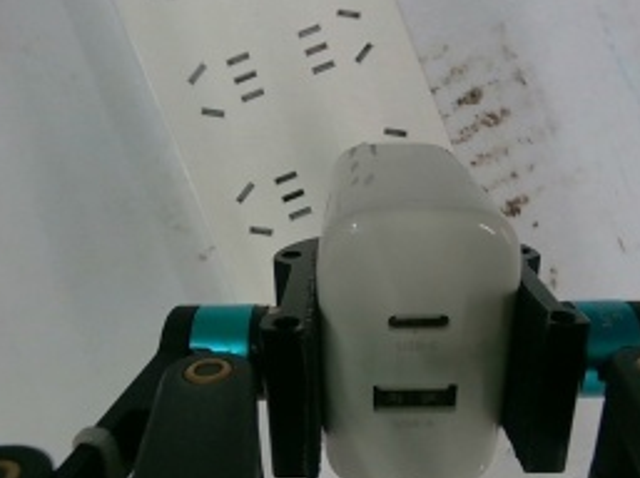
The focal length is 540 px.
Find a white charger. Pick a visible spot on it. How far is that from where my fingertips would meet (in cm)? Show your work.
Where the fingertips would meet: at (390, 314), depth ≈ 11.2 cm
White charger: at (414, 347), depth ≈ 9.0 cm
Forward = object depth − fingertip depth = 9.0 − 11.2 = -2.2 cm
Right of the fingertips ≈ 0.2 cm
Down from the fingertips ≈ 0.4 cm
Distance = √(forward² + right² + down²) = √((-2.2)² + 0.2² + 0.4²) = 2.2 cm
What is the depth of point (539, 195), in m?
0.211
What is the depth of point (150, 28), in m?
0.176
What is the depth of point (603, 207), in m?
0.213
